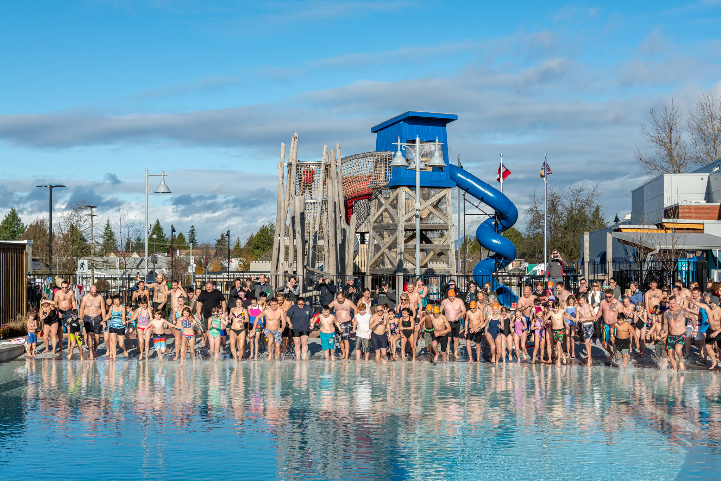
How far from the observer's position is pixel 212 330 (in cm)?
1664

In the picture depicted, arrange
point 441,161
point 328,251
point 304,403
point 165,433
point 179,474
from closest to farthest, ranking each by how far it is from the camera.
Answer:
point 179,474
point 165,433
point 304,403
point 441,161
point 328,251

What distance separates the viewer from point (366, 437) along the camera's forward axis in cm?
934

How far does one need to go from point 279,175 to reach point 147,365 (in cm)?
973

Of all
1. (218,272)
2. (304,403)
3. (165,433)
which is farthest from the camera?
(218,272)

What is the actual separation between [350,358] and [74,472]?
9.72 metres

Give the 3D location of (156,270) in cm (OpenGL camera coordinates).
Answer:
(-1730, -251, -5831)

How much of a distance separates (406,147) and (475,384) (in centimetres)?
1521

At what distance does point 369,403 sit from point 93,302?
8.65m

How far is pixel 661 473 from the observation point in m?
7.80

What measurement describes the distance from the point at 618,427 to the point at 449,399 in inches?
117

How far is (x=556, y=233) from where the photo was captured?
63719mm

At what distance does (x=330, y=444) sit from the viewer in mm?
8984

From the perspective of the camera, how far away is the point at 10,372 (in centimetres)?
1488

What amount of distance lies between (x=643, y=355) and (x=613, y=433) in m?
7.86

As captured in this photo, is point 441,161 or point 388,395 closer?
point 388,395

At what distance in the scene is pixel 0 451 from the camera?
28.3 ft

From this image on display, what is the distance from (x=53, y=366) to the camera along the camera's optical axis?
15.8m

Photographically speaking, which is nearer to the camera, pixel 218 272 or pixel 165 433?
pixel 165 433

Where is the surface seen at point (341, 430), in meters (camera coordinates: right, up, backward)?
(-0.27, -2.69, -9.73)

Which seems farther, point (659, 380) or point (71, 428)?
point (659, 380)

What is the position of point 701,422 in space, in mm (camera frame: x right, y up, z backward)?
(5028, -2682, -10133)

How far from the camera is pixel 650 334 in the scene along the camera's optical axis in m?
16.1
